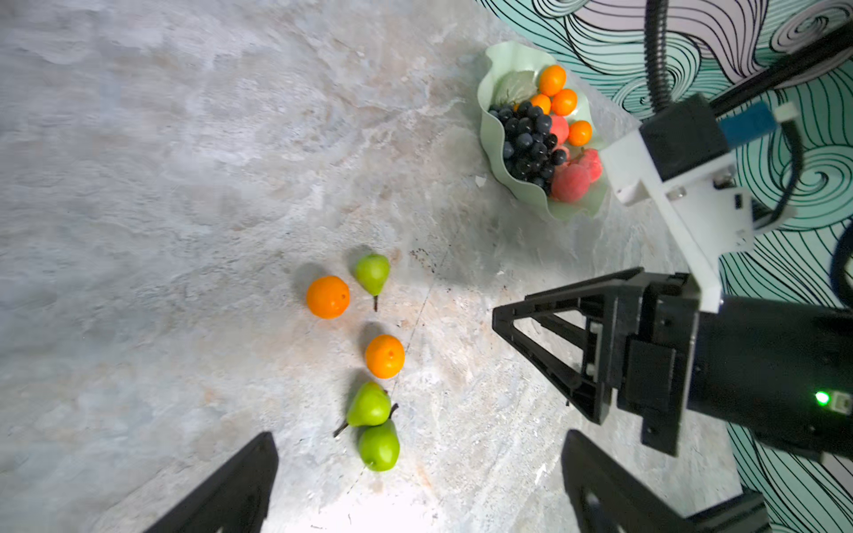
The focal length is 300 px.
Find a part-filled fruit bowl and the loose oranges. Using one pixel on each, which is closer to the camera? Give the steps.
Part-filled fruit bowl: pixel (489, 134), depth ≈ 34.3 cm
Loose oranges: pixel (327, 297), depth ≈ 22.2 cm
Depths: 22.2 < 34.3
Answer: loose oranges
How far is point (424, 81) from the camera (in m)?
0.371
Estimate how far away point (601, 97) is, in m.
0.615
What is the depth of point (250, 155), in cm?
24.8
